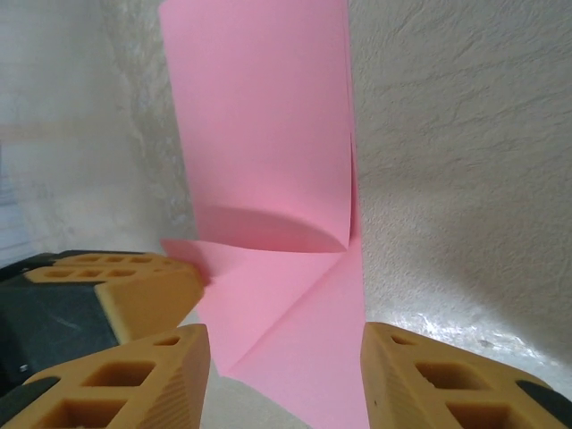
Guess how far pixel [30, 283] is from the lens. Answer: 12.6 centimeters
what depth is pixel [172, 22] at Answer: 16.0 centimeters
Let me know the depth of pixel [450, 180]. Answer: 9.4 centimeters
